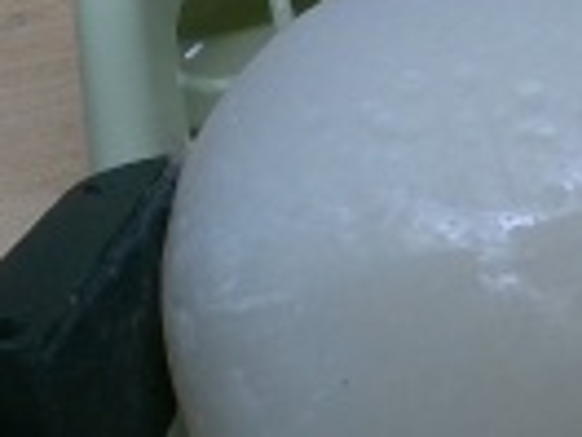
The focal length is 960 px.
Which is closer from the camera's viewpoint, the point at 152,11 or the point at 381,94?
the point at 381,94

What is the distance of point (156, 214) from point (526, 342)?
3.6cm

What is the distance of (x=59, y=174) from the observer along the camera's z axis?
0.510ft

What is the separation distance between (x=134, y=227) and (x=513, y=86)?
0.114 feet

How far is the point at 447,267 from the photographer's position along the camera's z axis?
71 millimetres

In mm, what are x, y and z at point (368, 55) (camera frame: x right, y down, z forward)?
(7, -14, 80)

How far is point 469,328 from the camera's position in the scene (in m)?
0.071

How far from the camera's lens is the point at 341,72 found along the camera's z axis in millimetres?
80

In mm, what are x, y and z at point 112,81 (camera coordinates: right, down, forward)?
(-22, -18, 125)

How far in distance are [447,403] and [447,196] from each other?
15mm

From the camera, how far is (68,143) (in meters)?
0.156

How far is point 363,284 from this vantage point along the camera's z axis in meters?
0.073

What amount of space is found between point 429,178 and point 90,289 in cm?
2.8

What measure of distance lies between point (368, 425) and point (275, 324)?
0.035ft

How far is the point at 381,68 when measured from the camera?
79 mm

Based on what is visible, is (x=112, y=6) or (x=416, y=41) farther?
(x=112, y=6)

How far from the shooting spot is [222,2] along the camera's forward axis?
140 millimetres

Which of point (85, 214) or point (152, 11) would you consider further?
point (152, 11)

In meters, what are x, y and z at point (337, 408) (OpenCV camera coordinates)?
(0.004, 0.014, 0.074)

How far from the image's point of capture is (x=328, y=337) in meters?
0.074
